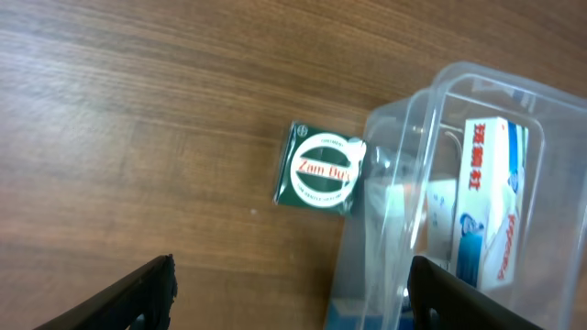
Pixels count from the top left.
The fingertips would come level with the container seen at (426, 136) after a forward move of 3.5 inches.
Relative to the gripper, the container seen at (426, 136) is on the right.
